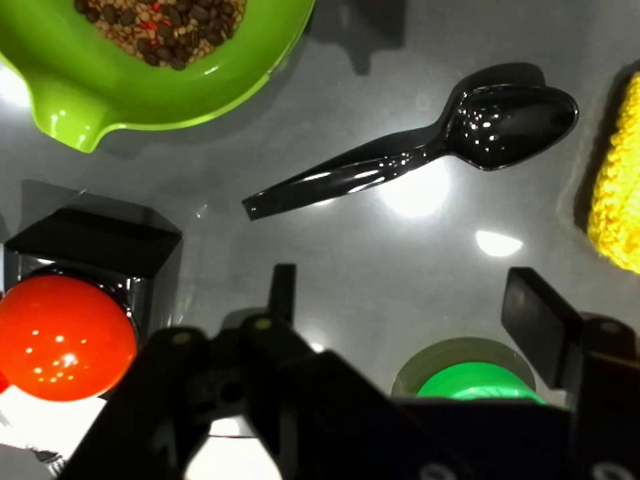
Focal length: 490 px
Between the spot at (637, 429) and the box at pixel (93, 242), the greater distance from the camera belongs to the box at pixel (93, 242).
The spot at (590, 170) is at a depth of 34.8 cm.
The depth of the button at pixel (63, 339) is 26.5 cm.
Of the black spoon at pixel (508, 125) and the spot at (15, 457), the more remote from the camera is the spot at (15, 457).
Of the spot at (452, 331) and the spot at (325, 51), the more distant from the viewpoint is the spot at (452, 331).
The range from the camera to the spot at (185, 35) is 30.5 cm.
